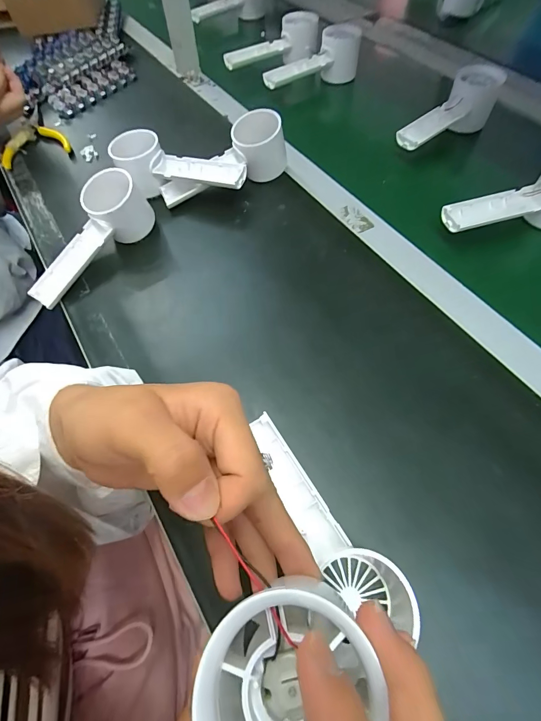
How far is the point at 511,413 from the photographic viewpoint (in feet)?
0.89

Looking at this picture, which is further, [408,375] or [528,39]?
[528,39]

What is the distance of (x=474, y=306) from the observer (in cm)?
33.3

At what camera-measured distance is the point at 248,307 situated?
0.35 metres

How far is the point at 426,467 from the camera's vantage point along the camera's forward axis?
0.861 feet

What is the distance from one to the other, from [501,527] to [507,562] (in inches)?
0.84

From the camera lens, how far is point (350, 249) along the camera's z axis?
37.0 centimetres

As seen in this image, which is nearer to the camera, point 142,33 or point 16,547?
point 16,547

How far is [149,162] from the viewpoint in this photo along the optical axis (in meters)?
0.39

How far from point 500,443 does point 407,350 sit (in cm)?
9.7

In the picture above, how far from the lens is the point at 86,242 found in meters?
0.38

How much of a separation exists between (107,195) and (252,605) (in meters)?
0.37

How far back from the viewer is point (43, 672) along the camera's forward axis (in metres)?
0.18

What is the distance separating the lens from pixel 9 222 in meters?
0.74

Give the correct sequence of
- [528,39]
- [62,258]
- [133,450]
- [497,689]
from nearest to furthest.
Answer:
1. [133,450]
2. [497,689]
3. [62,258]
4. [528,39]

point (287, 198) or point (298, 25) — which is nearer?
point (287, 198)

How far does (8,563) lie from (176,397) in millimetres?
110

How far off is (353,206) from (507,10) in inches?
24.66

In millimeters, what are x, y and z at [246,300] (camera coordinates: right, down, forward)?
(-25, -61, 355)

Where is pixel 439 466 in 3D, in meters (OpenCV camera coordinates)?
(0.127, 0.079, 0.262)

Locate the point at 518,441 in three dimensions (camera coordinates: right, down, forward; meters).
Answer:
(0.186, 0.061, 0.263)

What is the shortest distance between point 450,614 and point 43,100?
0.82 m

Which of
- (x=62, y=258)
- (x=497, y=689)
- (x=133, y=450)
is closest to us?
(x=133, y=450)
